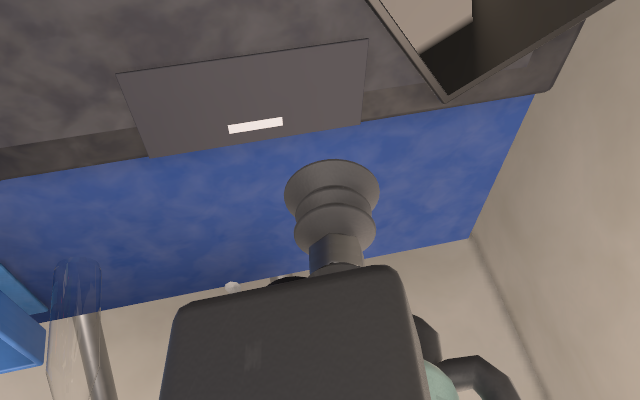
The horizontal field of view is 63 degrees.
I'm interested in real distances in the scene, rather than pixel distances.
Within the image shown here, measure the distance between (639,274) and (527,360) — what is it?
0.781m

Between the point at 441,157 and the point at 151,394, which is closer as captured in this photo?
the point at 441,157

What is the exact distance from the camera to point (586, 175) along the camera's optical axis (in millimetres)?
1449

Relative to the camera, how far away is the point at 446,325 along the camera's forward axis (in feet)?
6.722

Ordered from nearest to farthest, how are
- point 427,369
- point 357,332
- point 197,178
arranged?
point 357,332 → point 427,369 → point 197,178

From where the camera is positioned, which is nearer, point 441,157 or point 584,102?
point 441,157

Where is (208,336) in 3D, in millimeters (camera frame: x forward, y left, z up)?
(66, 14, -17)

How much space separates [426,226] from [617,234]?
2.869 ft

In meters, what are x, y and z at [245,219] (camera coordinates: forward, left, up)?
(0.642, 0.092, -0.024)

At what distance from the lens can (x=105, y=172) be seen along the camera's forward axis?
52.0 centimetres

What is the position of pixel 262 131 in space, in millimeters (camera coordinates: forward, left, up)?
(478, 53, 63)

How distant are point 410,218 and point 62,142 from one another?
17.99 inches

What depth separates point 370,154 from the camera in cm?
59.2

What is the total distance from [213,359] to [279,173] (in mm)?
523

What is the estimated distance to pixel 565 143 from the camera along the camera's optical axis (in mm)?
1517

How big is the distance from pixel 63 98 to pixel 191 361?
15.63 inches

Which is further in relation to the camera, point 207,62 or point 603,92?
point 603,92

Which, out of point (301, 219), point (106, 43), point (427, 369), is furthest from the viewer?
point (106, 43)

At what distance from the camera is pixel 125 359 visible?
6.443 feet

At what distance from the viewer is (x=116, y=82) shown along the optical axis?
401mm

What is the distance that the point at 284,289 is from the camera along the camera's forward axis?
0.068 meters

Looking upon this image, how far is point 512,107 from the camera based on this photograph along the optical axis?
1.904 feet

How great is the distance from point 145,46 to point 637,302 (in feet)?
4.585
